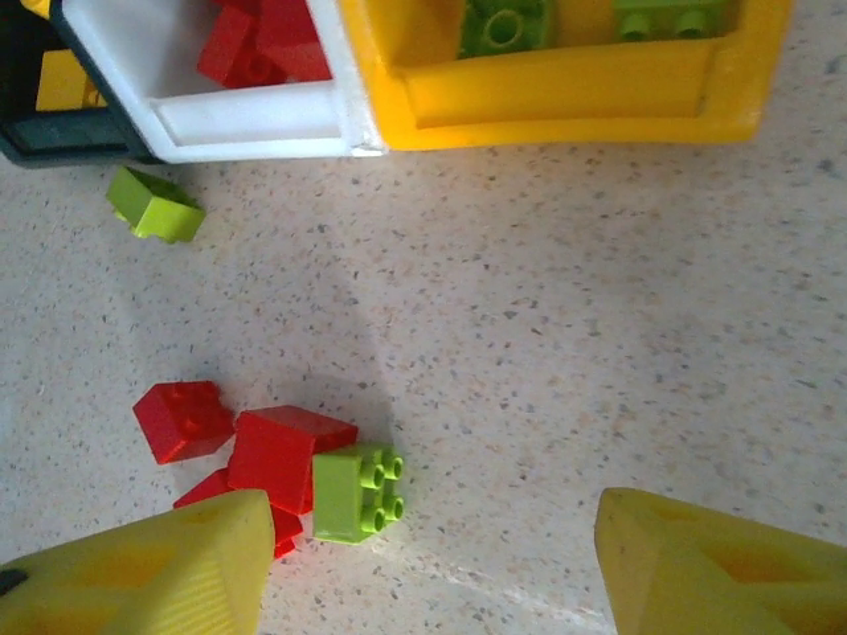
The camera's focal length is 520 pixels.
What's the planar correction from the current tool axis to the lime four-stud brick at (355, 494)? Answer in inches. The gripper should go 1.1 in to the left and 2.6 in down.
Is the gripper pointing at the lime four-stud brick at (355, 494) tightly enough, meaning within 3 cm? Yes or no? No.
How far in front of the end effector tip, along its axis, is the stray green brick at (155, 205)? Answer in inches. 6.9 in from the fingertips.
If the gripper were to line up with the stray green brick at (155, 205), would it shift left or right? Hmm, left.
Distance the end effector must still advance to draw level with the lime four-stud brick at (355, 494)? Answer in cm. It's 7.2 cm.
